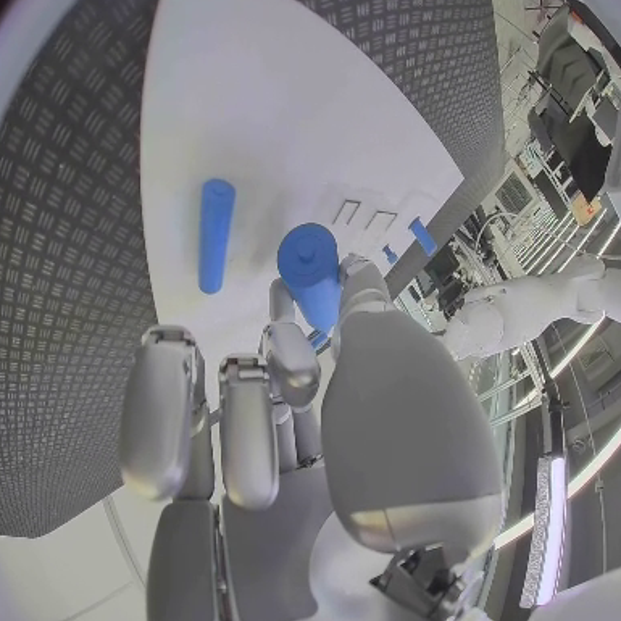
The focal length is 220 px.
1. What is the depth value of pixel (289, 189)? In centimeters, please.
Around 12cm.
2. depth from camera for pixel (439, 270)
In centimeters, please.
Its depth is about 155cm.
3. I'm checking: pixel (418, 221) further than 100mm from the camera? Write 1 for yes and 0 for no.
1
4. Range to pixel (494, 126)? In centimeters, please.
The depth is 19cm.
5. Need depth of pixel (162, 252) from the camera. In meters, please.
0.09m.
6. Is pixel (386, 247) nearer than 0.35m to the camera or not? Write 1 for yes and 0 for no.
1
